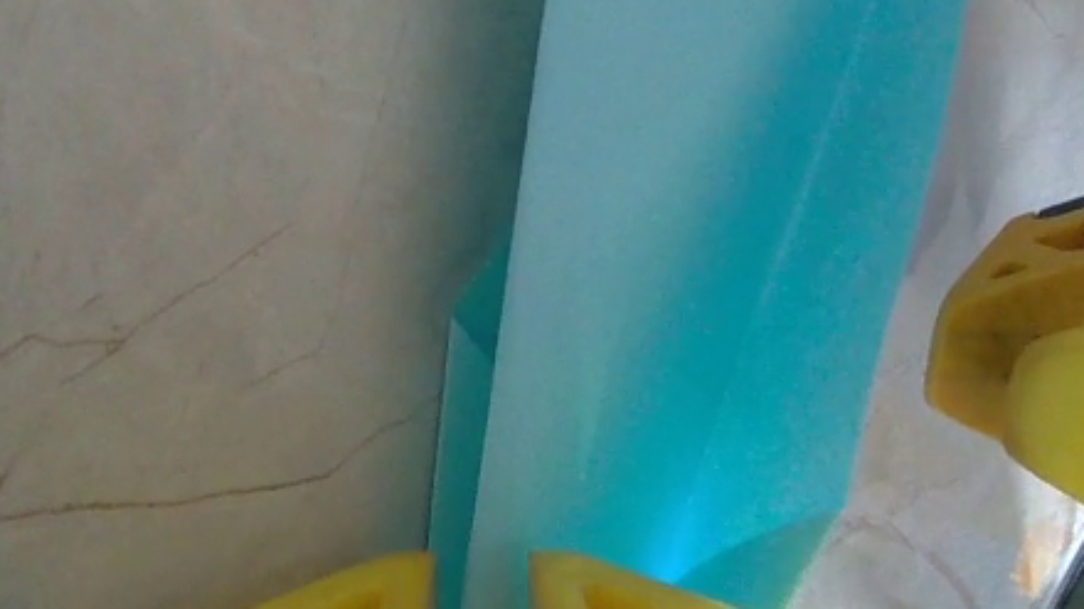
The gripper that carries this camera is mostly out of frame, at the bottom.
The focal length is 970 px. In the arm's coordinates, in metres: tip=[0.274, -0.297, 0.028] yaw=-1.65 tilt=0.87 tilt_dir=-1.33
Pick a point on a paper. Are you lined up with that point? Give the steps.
Paper: pixel (752, 18)
Where the gripper would land if lowered vertically: (469, 597)
Error right in the image ≈ 0.045 m
Error up in the image ≈ 0.056 m
Image right, in the arm's axes = (cos(yaw), sin(yaw)) = (cos(-1.65), sin(-1.65)) = (-0.079, -0.997)
Image up, in the arm's axes = (-sin(yaw), cos(yaw)) = (0.997, -0.079)
Move = error right × image right + error up × image up = 0.045 × (-0.079, -0.997) + 0.056 × (0.997, -0.079) = (0.052, -0.049) m
Target = tip + move = (0.274, -0.297) + (0.052, -0.049) = (0.326, -0.346) m
Length of the move = √(0.052² + (-0.049)²) = 0.071 m
Lined up (within 0.02 m)? 0.071 ≥ 0.02, so no
